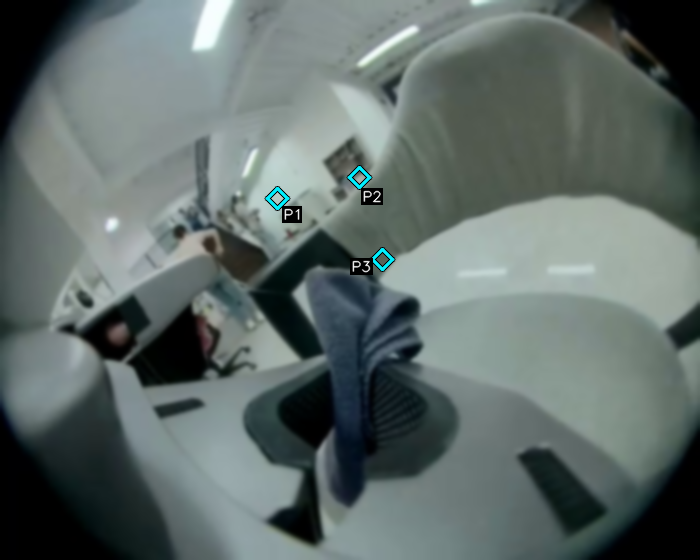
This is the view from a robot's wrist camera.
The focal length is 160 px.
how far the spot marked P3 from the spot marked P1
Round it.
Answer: About 5.2 m apart.
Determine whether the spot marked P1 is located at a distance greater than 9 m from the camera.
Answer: no
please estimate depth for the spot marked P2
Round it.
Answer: The depth is 2.4 m.
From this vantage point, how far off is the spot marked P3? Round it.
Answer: About 0.2 m.
